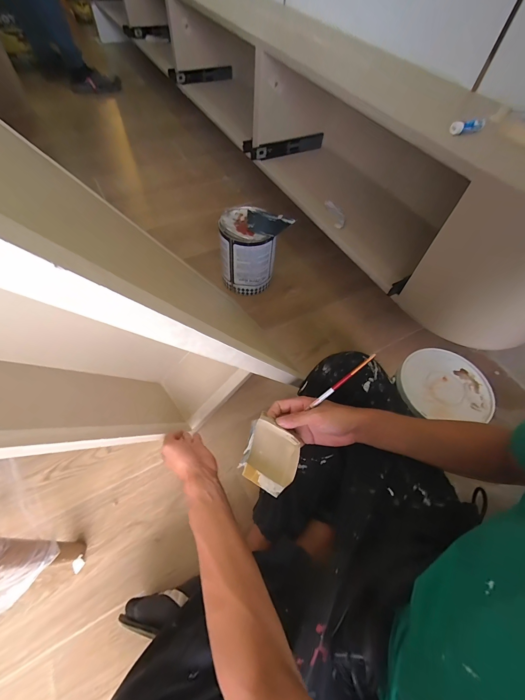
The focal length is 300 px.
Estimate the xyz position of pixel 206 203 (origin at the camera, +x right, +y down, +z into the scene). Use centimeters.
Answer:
(-23.0, -60.2, 122.2)

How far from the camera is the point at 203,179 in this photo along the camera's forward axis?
1231mm

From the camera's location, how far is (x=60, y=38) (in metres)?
1.502

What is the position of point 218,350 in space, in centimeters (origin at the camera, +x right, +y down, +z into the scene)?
(-4.2, 0.1, 28.3)

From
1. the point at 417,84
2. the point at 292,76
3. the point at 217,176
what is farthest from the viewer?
the point at 217,176

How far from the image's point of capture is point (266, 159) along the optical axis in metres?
0.997

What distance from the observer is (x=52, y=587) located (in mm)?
540

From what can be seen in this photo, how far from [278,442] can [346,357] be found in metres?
0.200

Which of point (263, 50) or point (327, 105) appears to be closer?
point (263, 50)

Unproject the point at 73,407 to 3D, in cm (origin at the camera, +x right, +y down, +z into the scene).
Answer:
(-35.8, 10.8, 56.7)

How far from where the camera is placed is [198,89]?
1.245 meters

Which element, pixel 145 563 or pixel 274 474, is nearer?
pixel 274 474

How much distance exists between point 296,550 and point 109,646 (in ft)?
1.172

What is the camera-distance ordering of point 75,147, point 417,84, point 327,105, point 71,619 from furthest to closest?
1. point 75,147
2. point 327,105
3. point 417,84
4. point 71,619

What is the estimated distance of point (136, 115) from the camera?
160.0cm

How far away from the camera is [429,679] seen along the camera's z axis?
0.265 meters

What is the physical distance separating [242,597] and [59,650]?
409 mm

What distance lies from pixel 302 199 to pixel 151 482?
2.798ft

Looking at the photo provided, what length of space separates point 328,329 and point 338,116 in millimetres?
617

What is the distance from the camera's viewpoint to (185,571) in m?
0.576

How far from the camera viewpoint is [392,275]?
78.1 centimetres

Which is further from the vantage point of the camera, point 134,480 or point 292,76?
point 292,76

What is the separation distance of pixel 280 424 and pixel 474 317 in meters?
0.484
